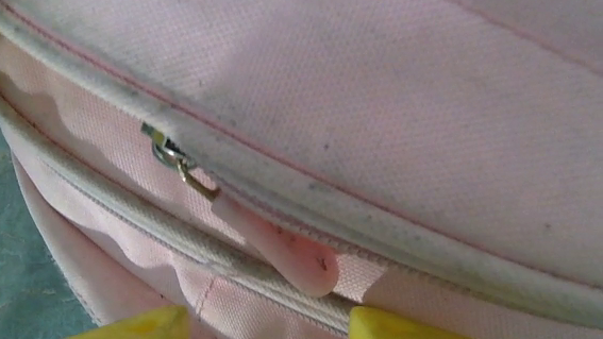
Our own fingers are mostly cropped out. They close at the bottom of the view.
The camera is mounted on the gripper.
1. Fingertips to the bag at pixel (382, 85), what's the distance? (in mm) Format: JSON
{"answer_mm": 58}
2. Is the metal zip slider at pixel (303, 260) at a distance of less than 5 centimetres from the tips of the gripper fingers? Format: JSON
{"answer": true}
